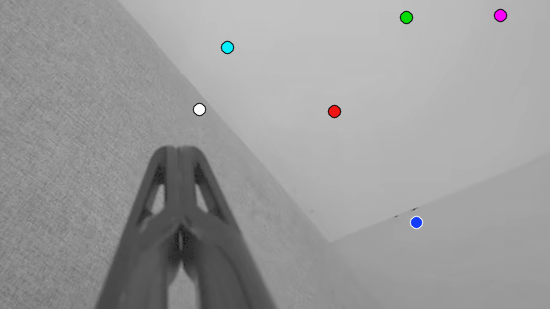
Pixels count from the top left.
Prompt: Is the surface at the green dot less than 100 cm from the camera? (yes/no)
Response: Yes.

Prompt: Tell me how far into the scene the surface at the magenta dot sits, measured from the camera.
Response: It's roughly 66.5 cm from the lens.

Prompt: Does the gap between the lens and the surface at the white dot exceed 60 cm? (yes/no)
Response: No.

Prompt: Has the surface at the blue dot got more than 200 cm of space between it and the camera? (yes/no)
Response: No.

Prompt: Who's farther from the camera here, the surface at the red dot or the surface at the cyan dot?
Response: The surface at the red dot is further.

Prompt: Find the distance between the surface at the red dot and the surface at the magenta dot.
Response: I'd say 27.3 cm.

